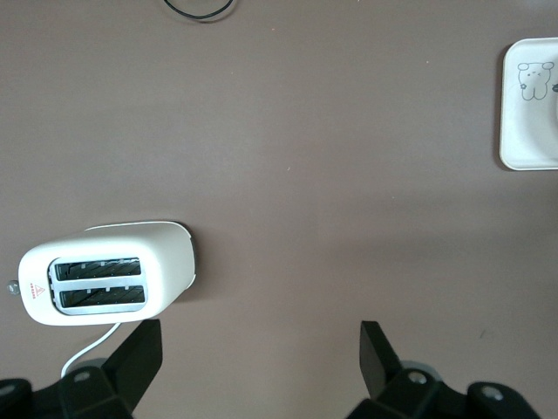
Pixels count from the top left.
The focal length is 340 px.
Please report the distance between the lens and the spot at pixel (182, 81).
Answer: Roughly 60.6 cm
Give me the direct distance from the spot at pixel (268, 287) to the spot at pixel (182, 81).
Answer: Roughly 41.0 cm
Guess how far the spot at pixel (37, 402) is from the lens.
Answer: Roughly 10.0 cm
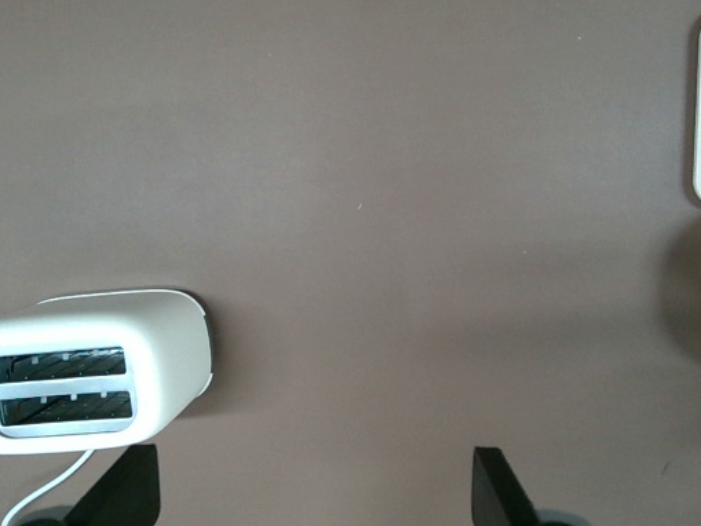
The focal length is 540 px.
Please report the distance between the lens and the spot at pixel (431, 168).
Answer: Roughly 61.2 cm
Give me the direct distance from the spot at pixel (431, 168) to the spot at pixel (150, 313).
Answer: Roughly 34.1 cm
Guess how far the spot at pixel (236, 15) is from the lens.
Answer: Roughly 60.4 cm
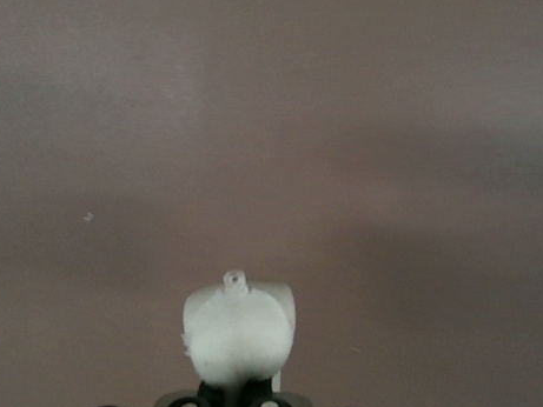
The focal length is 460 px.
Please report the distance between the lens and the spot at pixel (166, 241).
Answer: Roughly 29.7 cm
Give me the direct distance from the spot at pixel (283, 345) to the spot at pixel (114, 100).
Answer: Roughly 20.7 cm
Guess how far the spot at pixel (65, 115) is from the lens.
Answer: Roughly 28.6 cm
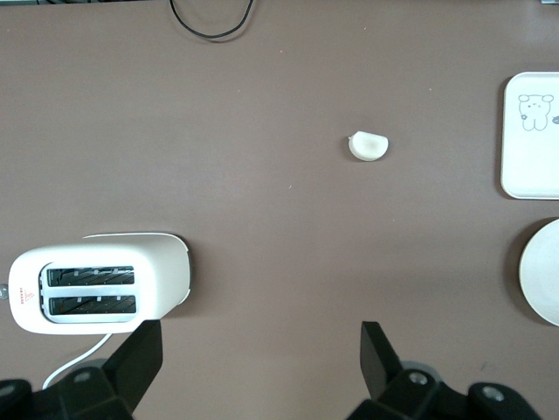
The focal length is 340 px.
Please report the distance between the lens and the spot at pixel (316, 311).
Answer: Roughly 62.6 cm
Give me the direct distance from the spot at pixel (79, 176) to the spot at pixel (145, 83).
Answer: Roughly 21.4 cm
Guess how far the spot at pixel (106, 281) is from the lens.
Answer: Roughly 51.2 cm
